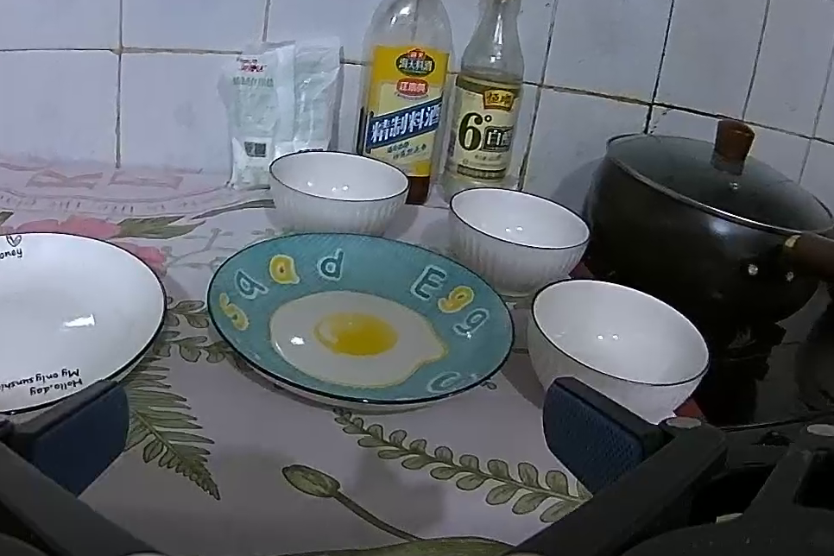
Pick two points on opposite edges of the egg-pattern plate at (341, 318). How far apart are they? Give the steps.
Real size ≈ 19.7 cm
Opposite edges: (209, 307), (512, 335)
Size in the image = √((512 - 209)² + (335 - 307)²) = 304 px
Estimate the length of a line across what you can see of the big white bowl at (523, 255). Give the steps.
Real size ≈ 10.6 cm
Opposite edges: (450, 227), (579, 259)
Size in the image = √((579 - 450)² + (259 - 227)²) = 133 px
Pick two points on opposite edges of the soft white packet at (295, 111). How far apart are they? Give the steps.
Real size ≈ 11.0 cm
Opposite edges: (228, 118), (335, 107)
Size in the image = √((335 - 228)² + (118 - 107)²) = 108 px
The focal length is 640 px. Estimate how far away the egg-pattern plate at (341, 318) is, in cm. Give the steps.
Depth = focal length × real size / size in the image = 640 × 19.7 / 304 = 41.5 cm
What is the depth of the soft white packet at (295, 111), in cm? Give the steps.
Depth = focal length × real size / size in the image = 640 × 11.0 / 108 = 65.2 cm
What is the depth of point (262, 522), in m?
0.280
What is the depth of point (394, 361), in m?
0.405
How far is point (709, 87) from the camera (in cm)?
69.6
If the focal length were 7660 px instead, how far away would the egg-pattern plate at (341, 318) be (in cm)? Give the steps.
Depth = focal length × real size / size in the image = 7660 × 19.7 / 304 = 496.4 cm
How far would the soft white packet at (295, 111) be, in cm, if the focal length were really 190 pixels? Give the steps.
Depth = focal length × real size / size in the image = 190 × 11.0 / 108 = 19.4 cm
